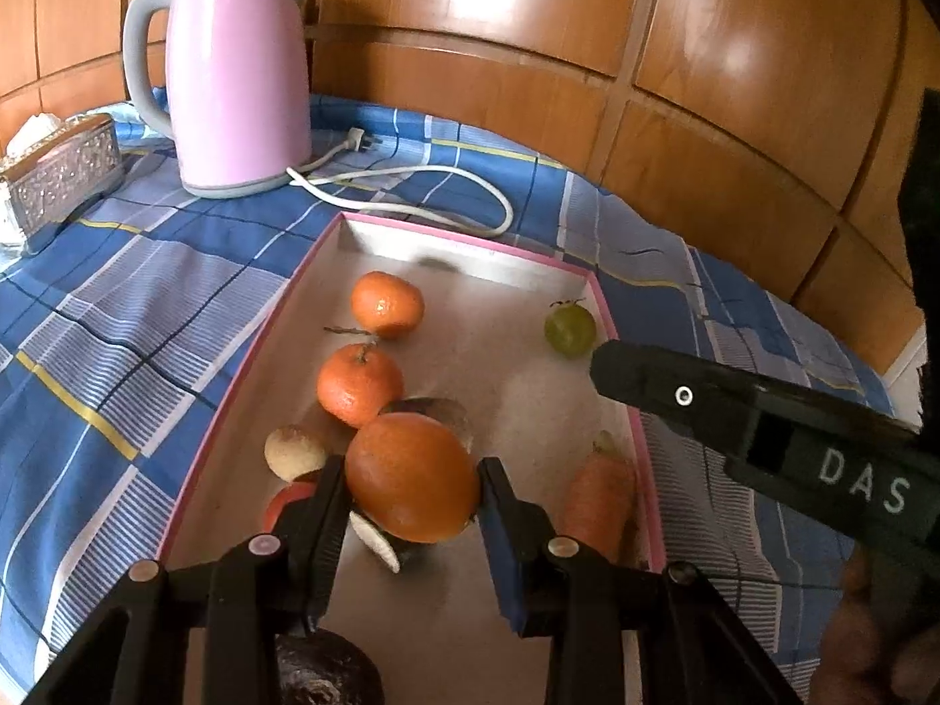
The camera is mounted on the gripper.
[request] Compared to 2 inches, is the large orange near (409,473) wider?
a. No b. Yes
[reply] a
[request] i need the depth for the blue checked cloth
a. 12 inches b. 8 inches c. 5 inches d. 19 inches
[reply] b
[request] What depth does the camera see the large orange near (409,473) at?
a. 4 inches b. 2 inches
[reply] a
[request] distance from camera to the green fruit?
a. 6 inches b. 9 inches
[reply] b
